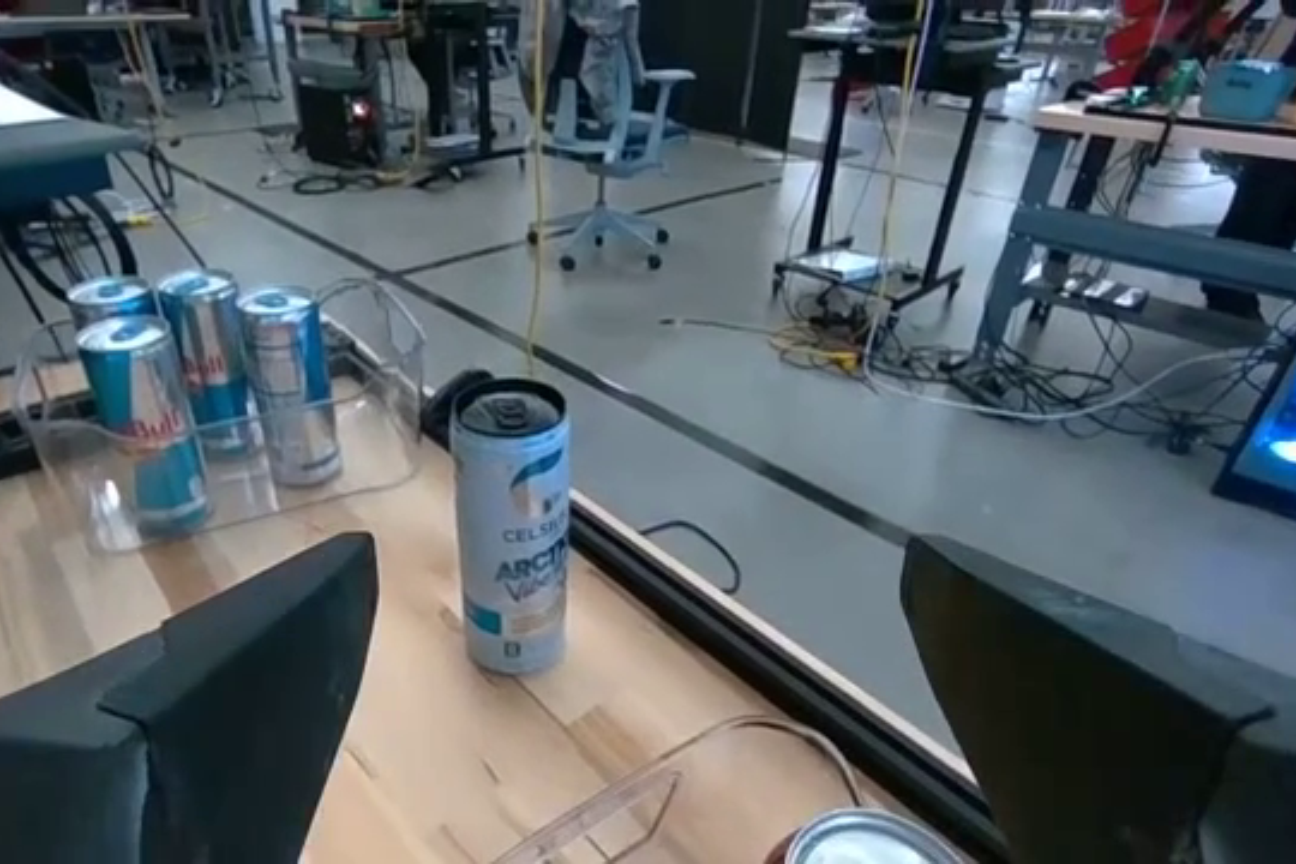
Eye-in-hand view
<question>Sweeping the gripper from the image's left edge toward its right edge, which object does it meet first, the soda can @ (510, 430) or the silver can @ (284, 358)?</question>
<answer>the silver can</answer>
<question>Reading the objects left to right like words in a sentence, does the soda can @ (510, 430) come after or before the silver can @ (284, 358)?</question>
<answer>after</answer>
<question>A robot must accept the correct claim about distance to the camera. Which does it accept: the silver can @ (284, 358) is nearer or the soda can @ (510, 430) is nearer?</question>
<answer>the soda can is nearer</answer>
